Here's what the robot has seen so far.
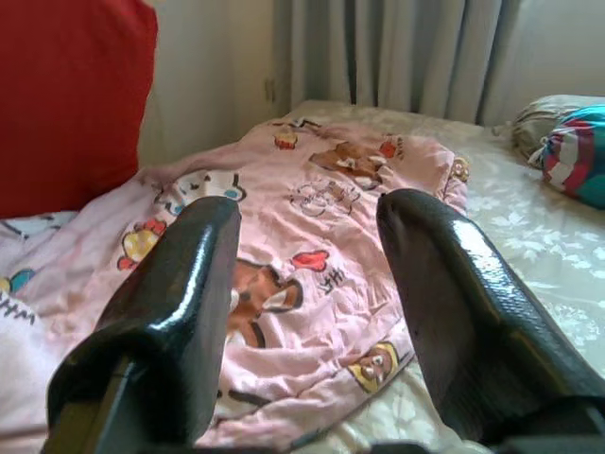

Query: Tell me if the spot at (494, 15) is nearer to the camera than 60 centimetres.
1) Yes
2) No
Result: 2
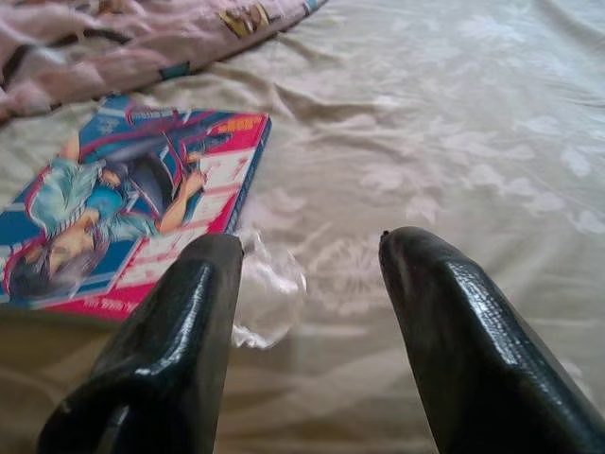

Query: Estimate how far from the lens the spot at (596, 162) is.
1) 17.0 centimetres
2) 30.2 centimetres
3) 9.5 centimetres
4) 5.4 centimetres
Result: 2
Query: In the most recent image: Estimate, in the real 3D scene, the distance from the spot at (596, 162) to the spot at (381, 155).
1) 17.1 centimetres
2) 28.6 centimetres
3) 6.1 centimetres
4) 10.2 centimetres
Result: 1
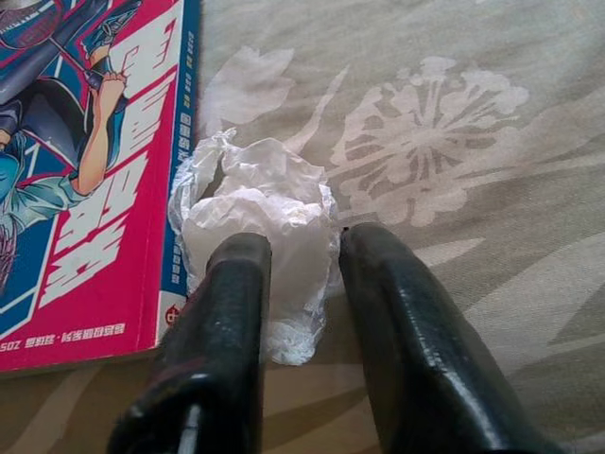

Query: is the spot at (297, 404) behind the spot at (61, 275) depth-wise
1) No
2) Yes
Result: 1
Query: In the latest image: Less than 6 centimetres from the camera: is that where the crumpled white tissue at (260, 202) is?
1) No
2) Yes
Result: 1
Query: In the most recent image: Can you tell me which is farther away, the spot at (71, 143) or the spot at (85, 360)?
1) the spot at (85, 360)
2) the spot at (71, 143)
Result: 2
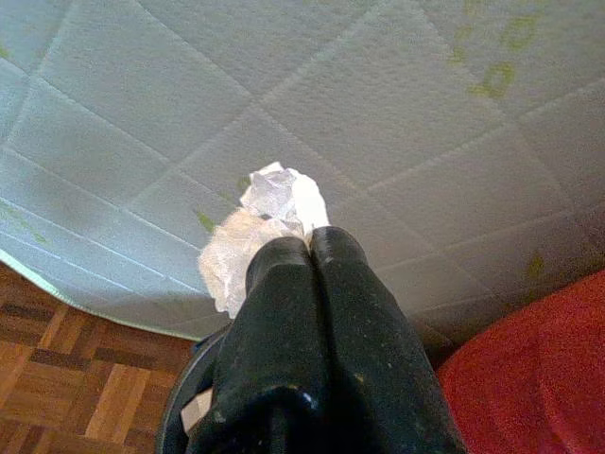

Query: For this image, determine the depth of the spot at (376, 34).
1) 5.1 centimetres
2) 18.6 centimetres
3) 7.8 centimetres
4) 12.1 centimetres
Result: 2
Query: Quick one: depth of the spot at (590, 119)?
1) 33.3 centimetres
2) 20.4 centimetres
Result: 2
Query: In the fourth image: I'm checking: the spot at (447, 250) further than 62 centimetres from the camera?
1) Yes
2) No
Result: 2
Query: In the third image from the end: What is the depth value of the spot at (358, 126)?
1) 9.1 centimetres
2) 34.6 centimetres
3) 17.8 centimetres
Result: 2
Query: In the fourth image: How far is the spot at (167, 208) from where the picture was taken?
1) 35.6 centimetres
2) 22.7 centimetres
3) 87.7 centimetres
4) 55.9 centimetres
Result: 1
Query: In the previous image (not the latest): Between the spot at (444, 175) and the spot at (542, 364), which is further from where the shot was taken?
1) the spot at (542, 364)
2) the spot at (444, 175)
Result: 2
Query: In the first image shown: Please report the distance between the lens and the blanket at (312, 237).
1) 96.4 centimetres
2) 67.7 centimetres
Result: 2
